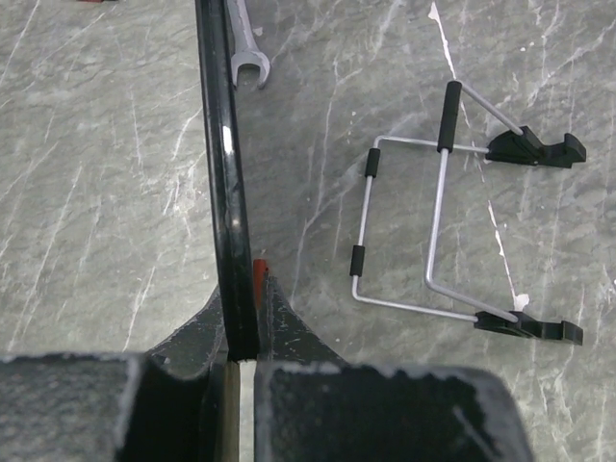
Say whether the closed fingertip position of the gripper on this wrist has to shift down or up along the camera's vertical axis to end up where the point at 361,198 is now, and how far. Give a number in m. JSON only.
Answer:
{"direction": "up", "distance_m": 0.047}

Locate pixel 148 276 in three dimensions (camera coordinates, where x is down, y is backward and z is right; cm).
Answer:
(4.1, -36.6, -14.5)

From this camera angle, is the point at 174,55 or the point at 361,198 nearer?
the point at 361,198

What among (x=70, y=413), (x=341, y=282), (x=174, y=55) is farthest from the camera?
(x=174, y=55)

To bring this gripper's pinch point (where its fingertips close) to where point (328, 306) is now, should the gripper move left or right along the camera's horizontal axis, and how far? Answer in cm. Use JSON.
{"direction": "right", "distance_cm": 3.5}

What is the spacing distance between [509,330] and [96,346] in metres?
0.346

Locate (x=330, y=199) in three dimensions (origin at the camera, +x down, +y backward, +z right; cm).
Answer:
(-2.8, -38.0, 2.0)

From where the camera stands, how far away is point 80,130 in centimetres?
40.4

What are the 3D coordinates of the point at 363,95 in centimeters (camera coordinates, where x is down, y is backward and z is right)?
(-13.0, -40.5, 5.2)

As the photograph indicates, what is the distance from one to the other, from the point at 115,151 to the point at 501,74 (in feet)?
1.249

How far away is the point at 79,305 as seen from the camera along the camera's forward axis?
1.184ft

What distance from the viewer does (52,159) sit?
39.7 centimetres

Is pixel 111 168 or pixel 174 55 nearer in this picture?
pixel 111 168

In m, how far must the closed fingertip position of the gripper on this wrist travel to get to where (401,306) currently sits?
0.230

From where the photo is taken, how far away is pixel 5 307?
361 millimetres

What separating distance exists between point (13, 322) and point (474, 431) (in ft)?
1.433

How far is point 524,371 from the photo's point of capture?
34.2 cm

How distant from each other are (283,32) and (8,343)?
0.400 m

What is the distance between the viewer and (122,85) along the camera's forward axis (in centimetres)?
41.5

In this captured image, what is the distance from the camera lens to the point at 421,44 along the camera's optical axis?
1.370 feet

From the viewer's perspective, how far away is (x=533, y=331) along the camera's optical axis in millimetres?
327

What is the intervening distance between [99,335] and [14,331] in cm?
8.2

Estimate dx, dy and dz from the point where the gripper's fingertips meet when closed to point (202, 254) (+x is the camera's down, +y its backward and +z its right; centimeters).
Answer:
(0.3, -22.2, -7.8)

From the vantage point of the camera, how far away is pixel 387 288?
36.0 cm

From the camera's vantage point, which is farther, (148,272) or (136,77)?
(136,77)

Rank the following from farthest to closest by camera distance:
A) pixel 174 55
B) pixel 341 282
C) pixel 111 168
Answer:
1. pixel 174 55
2. pixel 111 168
3. pixel 341 282

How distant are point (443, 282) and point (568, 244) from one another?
0.362 ft
